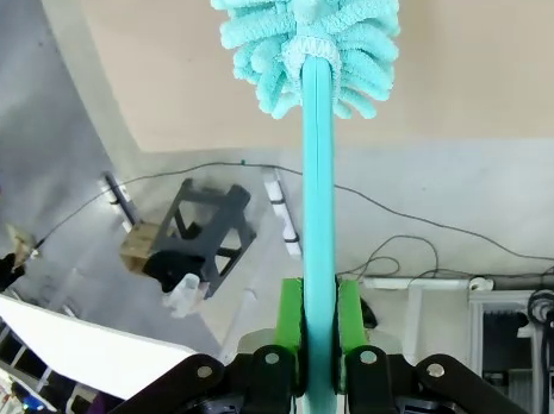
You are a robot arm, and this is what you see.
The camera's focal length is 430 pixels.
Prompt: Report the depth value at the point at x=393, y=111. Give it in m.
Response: Its depth is about 0.47 m.

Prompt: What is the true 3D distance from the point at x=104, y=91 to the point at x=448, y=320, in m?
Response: Looks like 1.87 m.

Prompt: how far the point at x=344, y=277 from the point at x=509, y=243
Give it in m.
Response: I'd say 0.79 m.

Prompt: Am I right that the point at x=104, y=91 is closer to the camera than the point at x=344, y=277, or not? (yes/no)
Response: Yes

